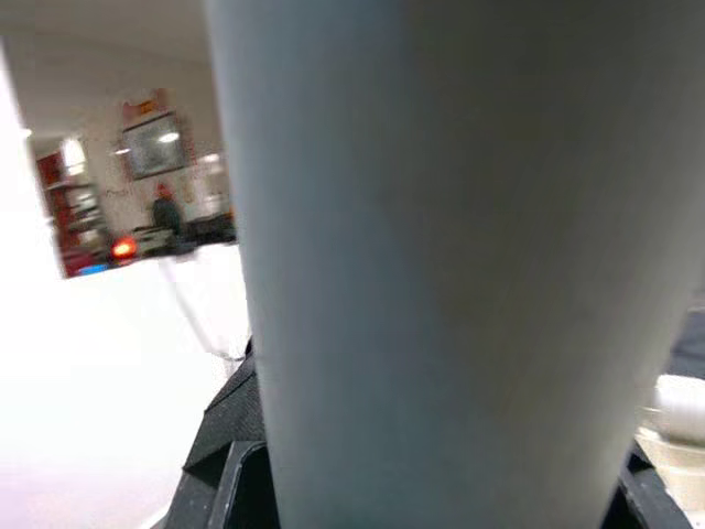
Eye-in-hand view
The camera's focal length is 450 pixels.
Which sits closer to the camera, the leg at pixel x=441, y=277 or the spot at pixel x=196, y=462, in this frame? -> the leg at pixel x=441, y=277
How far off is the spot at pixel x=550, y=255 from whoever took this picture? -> about 41 millimeters
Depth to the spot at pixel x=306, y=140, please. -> about 40 millimeters
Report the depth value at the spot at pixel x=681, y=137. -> about 38 millimeters
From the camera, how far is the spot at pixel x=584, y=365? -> about 46 millimeters
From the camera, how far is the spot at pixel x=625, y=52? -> about 35 millimeters
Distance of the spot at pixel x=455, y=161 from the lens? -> about 38 millimeters
